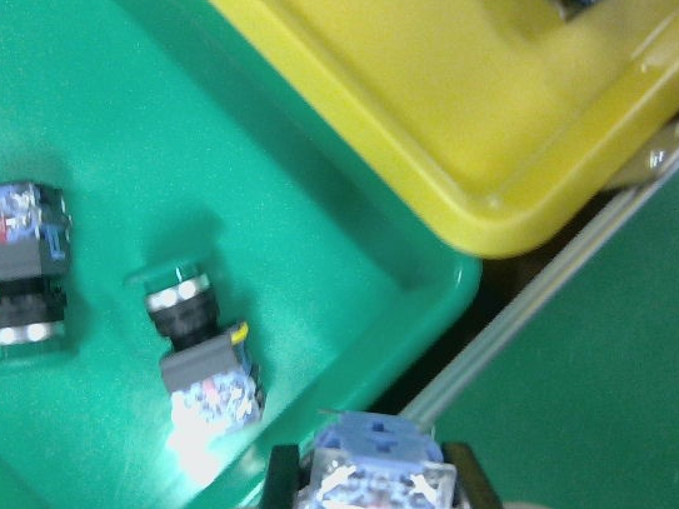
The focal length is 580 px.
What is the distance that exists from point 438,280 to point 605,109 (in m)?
0.104

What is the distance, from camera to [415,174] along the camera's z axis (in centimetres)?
23.9

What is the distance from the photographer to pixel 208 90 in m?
0.265

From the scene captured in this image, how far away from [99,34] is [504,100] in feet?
0.610

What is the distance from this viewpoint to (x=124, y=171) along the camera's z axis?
10.47 inches

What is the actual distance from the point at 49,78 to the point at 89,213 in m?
0.063

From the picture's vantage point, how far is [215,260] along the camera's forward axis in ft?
0.881

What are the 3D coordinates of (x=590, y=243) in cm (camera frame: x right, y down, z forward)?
(8.9, -0.4, 20.9)

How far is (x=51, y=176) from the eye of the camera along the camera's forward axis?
266 millimetres

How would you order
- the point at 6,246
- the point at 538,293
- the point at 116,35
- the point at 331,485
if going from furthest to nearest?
the point at 116,35 > the point at 6,246 > the point at 538,293 > the point at 331,485

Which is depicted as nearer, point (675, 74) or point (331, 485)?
point (331, 485)

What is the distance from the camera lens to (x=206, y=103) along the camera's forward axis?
26.5 cm

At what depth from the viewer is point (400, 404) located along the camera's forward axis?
26.2 cm

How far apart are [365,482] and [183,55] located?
0.211m

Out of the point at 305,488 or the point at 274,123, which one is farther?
the point at 274,123

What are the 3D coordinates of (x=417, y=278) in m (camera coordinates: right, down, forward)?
(0.035, 0.011, 0.267)

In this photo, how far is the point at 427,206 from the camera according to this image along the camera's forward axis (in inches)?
9.46

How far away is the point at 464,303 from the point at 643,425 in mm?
93

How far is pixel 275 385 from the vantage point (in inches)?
10.70

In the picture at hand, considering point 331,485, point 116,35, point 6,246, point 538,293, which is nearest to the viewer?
point 331,485

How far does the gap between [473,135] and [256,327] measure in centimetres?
13.3

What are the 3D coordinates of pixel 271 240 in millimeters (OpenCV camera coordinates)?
(-31, -6, 269)

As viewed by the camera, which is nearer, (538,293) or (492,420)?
(538,293)
